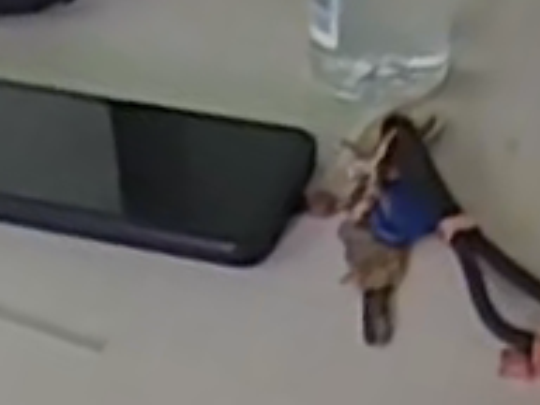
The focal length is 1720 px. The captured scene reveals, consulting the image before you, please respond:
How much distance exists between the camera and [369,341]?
0.588 meters

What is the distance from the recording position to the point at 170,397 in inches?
21.77

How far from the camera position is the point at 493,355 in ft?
1.872

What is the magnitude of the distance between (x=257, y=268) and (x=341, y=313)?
0.125 feet

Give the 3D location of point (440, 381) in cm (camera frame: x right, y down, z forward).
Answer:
(5.6, 5.9, 56.9)

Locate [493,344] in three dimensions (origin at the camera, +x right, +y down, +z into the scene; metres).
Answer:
(0.074, 0.047, 0.576)

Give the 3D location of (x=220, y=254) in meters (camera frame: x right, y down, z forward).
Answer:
(-0.018, 0.019, 0.622)

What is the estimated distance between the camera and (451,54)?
728mm

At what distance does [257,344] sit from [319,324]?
0.082 feet

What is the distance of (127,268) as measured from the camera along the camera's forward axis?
60.9cm

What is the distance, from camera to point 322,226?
0.634 m

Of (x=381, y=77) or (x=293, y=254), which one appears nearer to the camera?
(x=293, y=254)

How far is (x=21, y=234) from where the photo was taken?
628mm

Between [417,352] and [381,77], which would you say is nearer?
[417,352]

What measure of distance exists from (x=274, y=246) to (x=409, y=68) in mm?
134

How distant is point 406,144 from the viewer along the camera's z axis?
0.659 meters

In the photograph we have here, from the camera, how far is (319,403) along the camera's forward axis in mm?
560

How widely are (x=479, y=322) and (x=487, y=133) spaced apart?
10.5 cm

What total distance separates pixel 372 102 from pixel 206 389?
0.630 feet

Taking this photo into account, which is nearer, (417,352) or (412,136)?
(417,352)

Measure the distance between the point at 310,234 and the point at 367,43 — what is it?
0.397 feet
